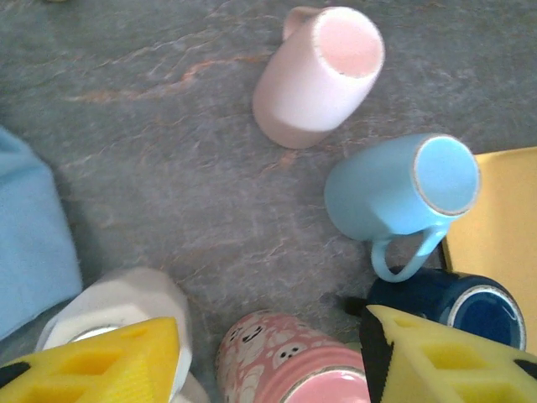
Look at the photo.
Compared with the jaws, the pink patterned mug at (x=289, y=361) is off to the right.
The lateral offset of the white mug at (x=126, y=306) from the gripper fingertips is 66 mm left.
The alignment correction needed for the pale pink ceramic mug at (x=315, y=80) in the gripper frame is 29 mm right and 50 mm up.
Laterally, the light blue mug at (x=394, y=197) lies away from the gripper tips by 86 mm right.
Counting only the direction the gripper points, the white mug at (x=126, y=306) is ahead of the jaw tips by 46 mm.
